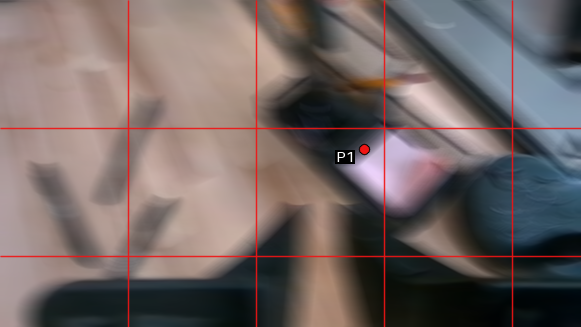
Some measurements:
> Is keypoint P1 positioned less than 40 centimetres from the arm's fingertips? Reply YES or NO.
YES.
